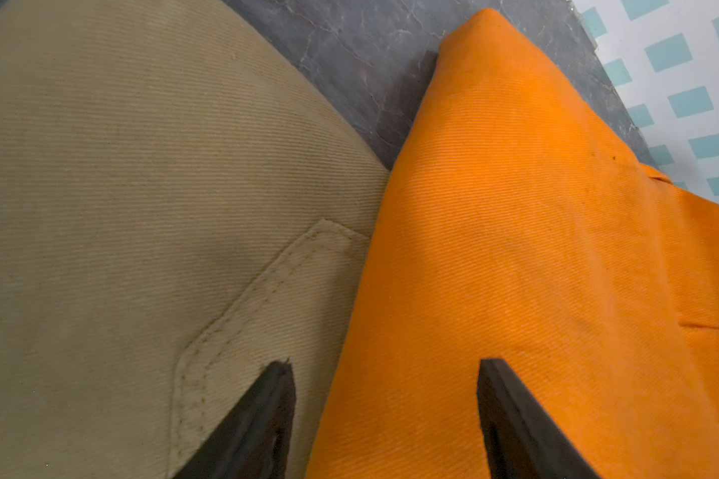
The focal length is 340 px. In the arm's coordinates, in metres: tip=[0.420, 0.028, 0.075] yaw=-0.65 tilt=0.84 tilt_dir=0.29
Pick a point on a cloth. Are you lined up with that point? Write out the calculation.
Cloth: at (669, 314)
Spot straight below the gripper: (317, 347)
Gap right in the picture ≈ 0.222 m
Gap up in the picture ≈ -0.002 m
Picture right, in the arm's axes = (cos(yaw), sin(yaw)) = (cos(-0.65), sin(-0.65)) = (0.796, -0.605)
Picture up, in the arm's axes = (-sin(yaw), cos(yaw)) = (0.605, 0.796)
Move = gap right × picture right + gap up × picture up = 0.222 × (0.796, -0.605) + (-0.002) × (0.605, 0.796) = (0.176, -0.136) m
New position = tip + move = (0.420, 0.028) + (0.176, -0.136) = (0.596, -0.108) m
Distance to move = √(0.176² + (-0.136)²) = 0.222 m
Lined up (within 0.02 m)? 0.222 ≥ 0.02, so no
